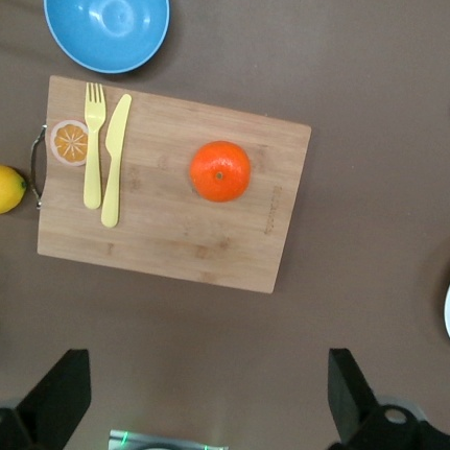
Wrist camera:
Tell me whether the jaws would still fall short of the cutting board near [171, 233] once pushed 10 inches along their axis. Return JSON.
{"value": true}
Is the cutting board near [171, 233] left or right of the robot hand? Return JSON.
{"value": "left"}
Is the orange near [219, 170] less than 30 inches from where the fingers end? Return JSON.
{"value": true}
